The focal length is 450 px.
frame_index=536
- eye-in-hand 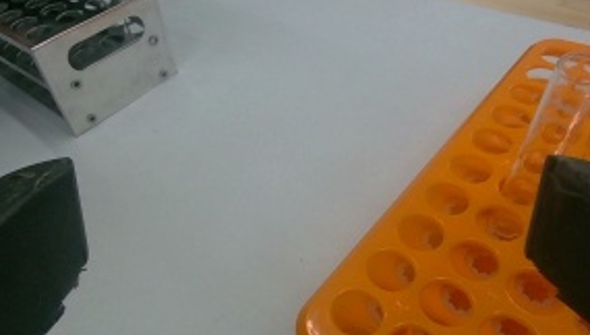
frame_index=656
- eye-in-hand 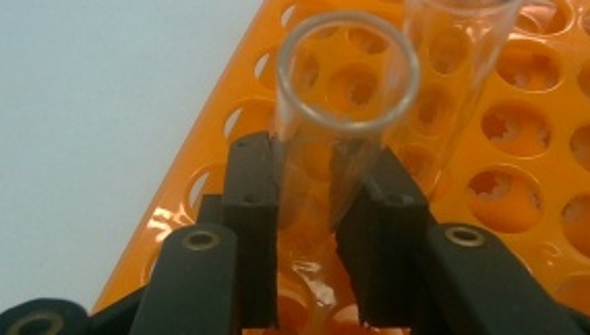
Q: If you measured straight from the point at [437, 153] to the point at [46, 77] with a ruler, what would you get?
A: The estimated distance from the point at [46, 77] to the point at [437, 153] is 7.0 inches.
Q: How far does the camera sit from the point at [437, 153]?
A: The point at [437, 153] has a depth from the camera of 4.6 inches.
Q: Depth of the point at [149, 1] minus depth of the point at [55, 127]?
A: Depth-wise, the point at [149, 1] exceeds the point at [55, 127] by 1.4 inches.
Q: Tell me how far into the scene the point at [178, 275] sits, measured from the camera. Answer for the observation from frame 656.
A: The z-distance from the camera to the point at [178, 275] is 2.5 inches.
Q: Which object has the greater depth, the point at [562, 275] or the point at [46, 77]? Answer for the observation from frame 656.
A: Between the point at [562, 275] and the point at [46, 77], the greater distance from the camera belongs to the point at [46, 77].
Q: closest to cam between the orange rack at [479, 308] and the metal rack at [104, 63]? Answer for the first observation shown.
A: Between the orange rack at [479, 308] and the metal rack at [104, 63], the one that comes first in depth is the orange rack.
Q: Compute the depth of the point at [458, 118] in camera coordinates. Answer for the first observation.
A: In camera coordinates, the point at [458, 118] has a depth of 12.1 inches.
